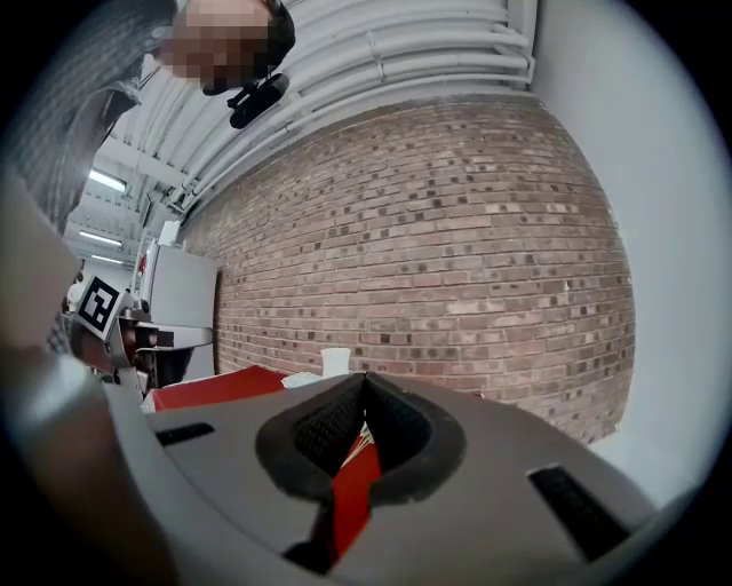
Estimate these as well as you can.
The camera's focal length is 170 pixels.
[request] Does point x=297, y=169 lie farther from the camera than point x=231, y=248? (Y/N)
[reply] N.
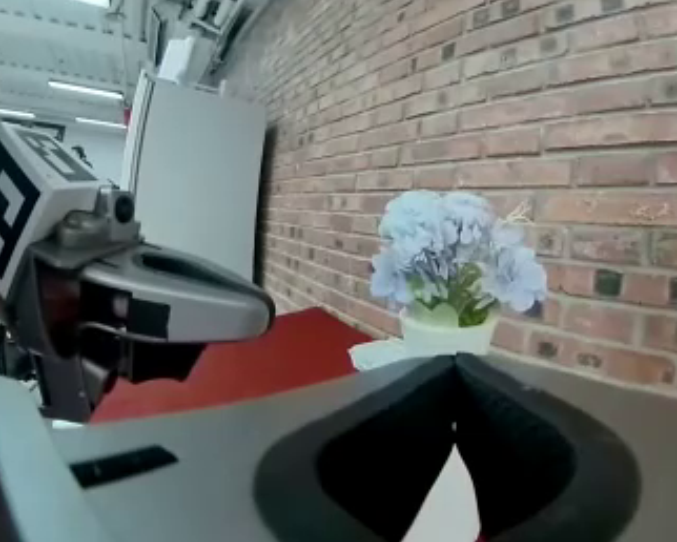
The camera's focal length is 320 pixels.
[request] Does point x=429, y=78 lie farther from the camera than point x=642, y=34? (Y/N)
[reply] Y.
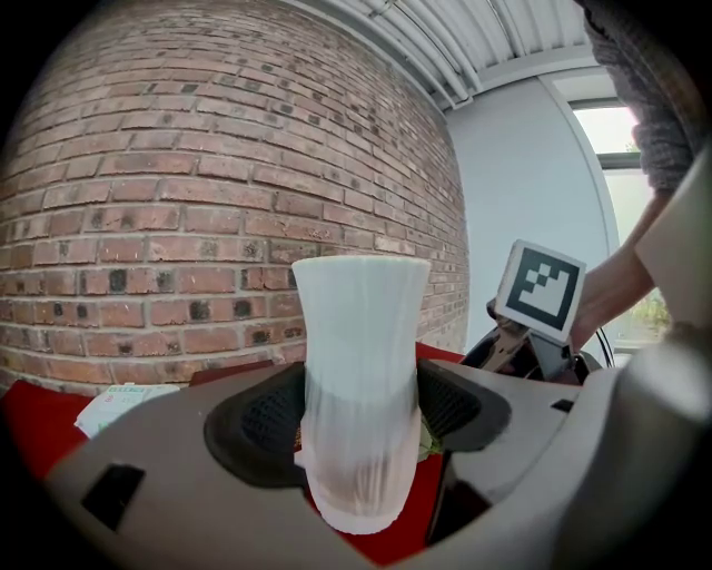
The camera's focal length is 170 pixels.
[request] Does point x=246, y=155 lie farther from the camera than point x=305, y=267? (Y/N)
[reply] Y.
